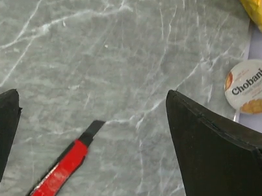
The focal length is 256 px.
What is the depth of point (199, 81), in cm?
45.6
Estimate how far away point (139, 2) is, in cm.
44.3
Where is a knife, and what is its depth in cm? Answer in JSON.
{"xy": [58, 174], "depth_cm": 36.5}
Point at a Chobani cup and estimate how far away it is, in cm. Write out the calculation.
Pixel: (254, 85)
Opposite edges: (254, 59), (254, 113)
Apparent size = 113 - 59 = 54 px
Real size ≈ 9.2 cm
Distance from the camera = focal length · real size / apparent size = 256 · 9.2 / 54 = 43.6 cm
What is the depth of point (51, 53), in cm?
39.9
